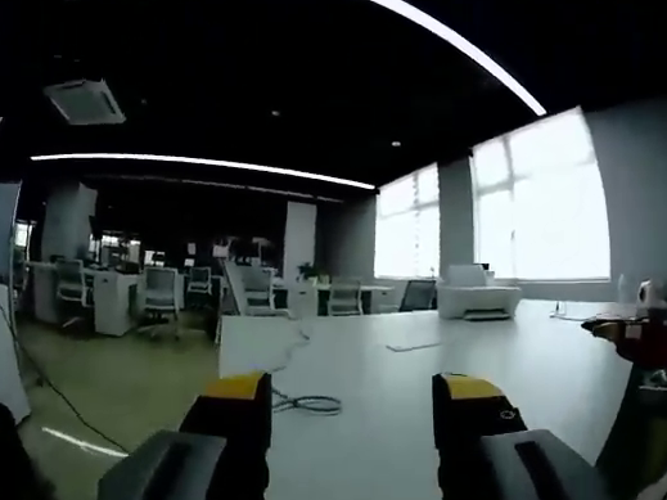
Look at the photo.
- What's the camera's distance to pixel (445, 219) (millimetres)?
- 3431 millimetres.
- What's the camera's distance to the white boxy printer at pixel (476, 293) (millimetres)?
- 1166 millimetres.
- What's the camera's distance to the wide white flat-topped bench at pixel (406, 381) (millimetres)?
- 461 millimetres.
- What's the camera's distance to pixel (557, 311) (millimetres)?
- 1093 millimetres.
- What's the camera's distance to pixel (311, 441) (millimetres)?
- 261 millimetres.
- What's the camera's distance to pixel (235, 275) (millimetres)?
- 1560 millimetres.
